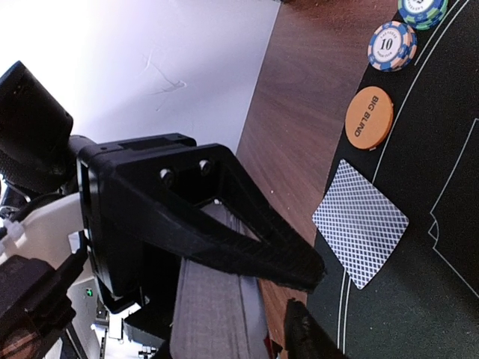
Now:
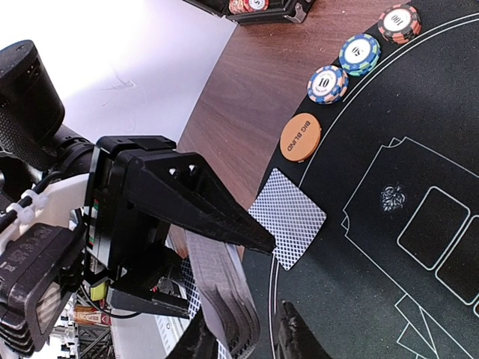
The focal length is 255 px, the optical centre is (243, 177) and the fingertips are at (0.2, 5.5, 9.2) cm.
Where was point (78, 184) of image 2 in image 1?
[68, 205]
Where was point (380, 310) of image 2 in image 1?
[471, 350]
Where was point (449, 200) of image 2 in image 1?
out of view
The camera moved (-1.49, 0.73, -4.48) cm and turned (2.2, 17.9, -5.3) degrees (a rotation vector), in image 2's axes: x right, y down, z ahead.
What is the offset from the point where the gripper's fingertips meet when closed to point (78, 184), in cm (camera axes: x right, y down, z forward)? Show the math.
Same point in image 1: (68, 205)
Lens distortion: large, but it has little effect on this depth
Without the rotation = (68, 205) rotated by (-2.2, -17.9, 5.3) degrees = (-92, 200)
Shift in x = -92 - 78 = -170 px
Pixels from centre = -92 - 243 = -335 px
Depth = (focal length × move right - pixels from centre × move ahead) / shift = (255 × (-1.49) - (-335) × (-4.48)) / (-170) = (-379.95 - 1500.8) / (-170) = -1880.75 / (-170) = 11.1 cm
Right of the camera ≈ -8.4 cm
Down from the camera ≈ 0.4 cm
From the fingertips = (right, down, depth) - fingertips = (-8.4, 0.4, 11.1) - (0.2, 5.5, 9.2) = (-8.6, -5.1, 1.9) cm
Is that point where the fingertips would close? no
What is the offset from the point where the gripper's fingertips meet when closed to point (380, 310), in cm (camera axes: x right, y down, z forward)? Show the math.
Same point in image 1: (471, 350)
Lens distortion: too large to triangulate
Depth ≈ 13.8 cm
Right of the camera ≈ 9.3 cm
Down from the camera ≈ 8.9 cm
From the fingertips = (right, down, depth) - fingertips = (9.3, 8.9, 13.8) - (0.2, 5.5, 9.2) = (9.1, 3.4, 4.6) cm
Is that point where the fingertips would close? no
